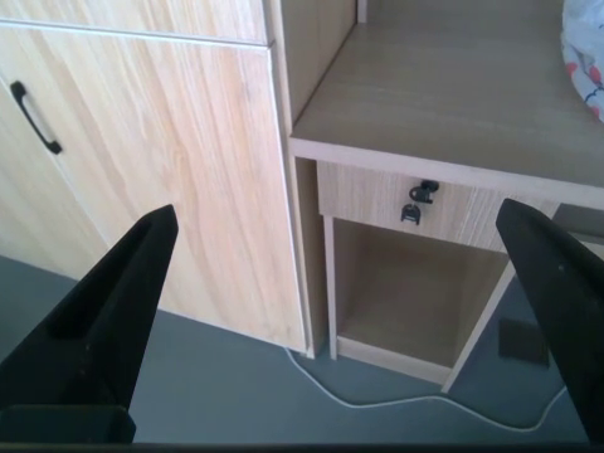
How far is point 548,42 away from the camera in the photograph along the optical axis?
0.62 meters

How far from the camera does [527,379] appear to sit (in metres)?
0.99

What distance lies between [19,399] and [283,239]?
59.9 cm

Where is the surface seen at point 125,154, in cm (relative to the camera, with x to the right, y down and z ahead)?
(-27.0, -11.0, 62.9)

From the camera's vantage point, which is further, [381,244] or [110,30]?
[381,244]

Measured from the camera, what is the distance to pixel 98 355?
0.268 feet

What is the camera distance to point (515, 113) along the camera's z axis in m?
0.51

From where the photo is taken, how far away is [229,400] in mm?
991

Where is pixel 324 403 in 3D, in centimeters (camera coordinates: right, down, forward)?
(5.4, 42.5, 97.8)

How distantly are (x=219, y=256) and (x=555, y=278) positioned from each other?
705 millimetres

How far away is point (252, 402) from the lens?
3.236 feet

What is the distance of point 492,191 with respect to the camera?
1.590ft

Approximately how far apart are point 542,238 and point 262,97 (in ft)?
1.36

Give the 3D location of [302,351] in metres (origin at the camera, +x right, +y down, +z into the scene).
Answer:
(0.003, 0.301, 0.979)

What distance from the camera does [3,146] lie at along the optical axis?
0.73 m

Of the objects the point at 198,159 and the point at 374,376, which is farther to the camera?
the point at 374,376

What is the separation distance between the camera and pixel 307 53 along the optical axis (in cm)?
51.6

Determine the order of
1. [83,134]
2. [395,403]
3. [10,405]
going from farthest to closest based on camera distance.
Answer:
[395,403]
[83,134]
[10,405]

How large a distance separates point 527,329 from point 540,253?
112.2cm

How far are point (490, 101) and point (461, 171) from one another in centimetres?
13.6

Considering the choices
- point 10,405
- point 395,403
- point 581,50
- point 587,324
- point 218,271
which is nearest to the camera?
point 10,405

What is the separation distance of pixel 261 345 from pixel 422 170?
74.5cm

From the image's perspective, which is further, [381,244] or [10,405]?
[381,244]
